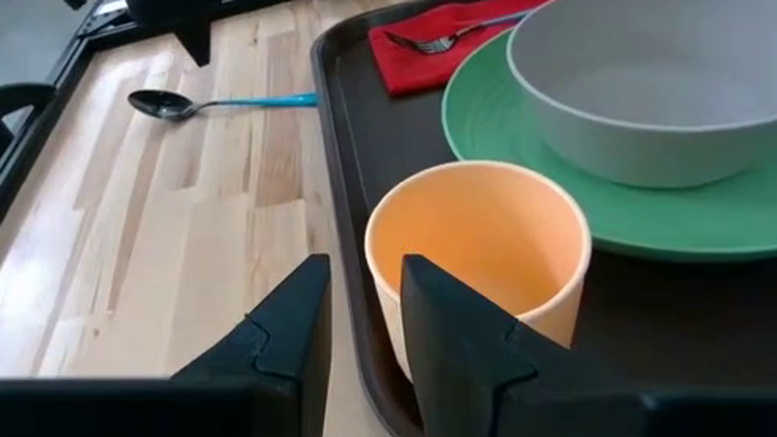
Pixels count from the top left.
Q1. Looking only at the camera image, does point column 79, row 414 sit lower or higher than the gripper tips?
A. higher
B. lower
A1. B

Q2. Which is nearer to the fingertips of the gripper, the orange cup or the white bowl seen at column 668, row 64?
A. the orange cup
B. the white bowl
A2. A

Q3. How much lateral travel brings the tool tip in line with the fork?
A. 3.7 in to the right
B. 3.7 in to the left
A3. A

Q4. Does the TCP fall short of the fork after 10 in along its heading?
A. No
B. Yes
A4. B

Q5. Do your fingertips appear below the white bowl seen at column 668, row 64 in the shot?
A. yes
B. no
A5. A

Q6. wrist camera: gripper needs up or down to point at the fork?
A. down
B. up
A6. B

